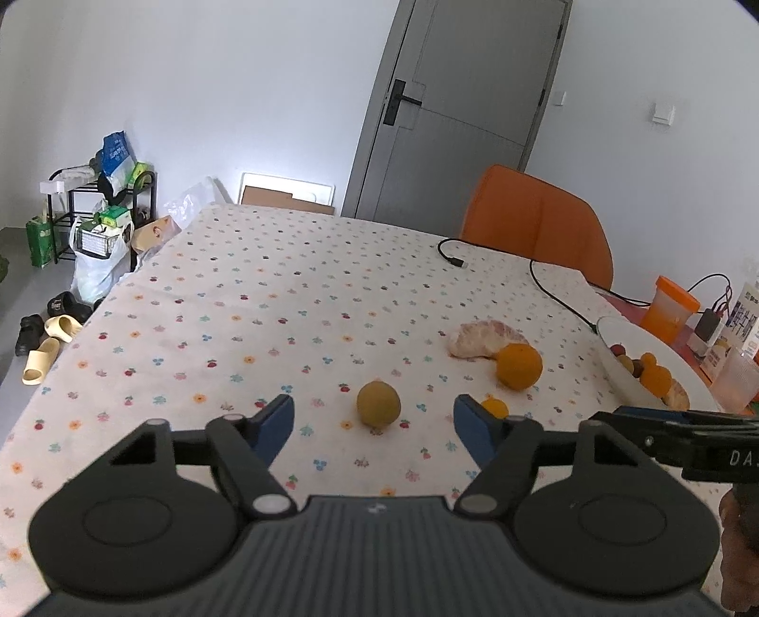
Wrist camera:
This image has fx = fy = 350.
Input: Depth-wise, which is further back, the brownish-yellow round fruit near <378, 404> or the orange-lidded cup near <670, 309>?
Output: the orange-lidded cup
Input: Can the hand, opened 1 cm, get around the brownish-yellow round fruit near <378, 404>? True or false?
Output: false
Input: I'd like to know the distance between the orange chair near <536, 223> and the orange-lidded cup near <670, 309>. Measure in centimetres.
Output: about 42.9 cm
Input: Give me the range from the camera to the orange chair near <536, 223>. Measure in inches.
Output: about 31.7 in
